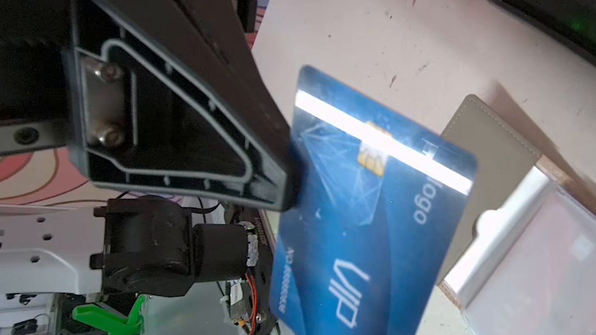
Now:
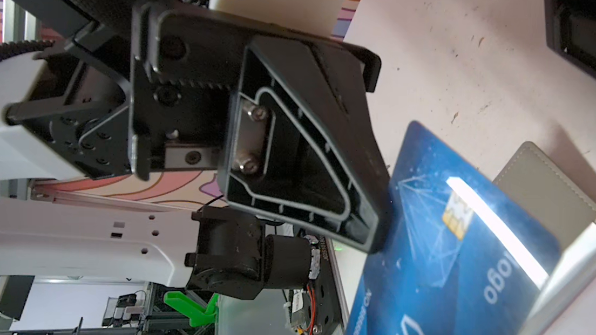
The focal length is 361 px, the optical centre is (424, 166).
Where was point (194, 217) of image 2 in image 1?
[97, 213]
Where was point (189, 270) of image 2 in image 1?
[98, 273]
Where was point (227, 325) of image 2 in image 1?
[155, 333]
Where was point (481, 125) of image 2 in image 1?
[421, 86]
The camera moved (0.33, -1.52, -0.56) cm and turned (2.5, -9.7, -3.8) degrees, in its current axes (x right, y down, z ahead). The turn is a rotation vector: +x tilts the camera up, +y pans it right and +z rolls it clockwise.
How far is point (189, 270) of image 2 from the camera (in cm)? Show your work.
Match in image 1: (98, 273)
Lens distortion: small, but non-square pixels can throw off triangulation
Estimated depth ≈ 36.4 cm
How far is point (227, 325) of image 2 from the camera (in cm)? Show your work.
Match in image 1: (155, 333)
Lens distortion: small, but non-square pixels can throw off triangulation
Estimated depth ≈ 79.4 cm
